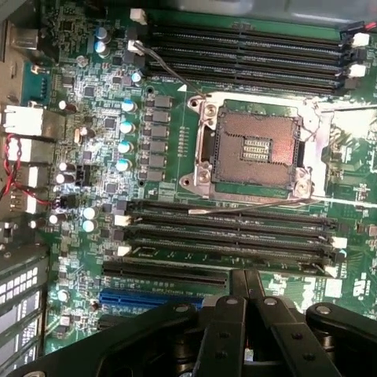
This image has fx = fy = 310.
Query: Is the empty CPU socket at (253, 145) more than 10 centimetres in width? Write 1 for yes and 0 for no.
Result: 0
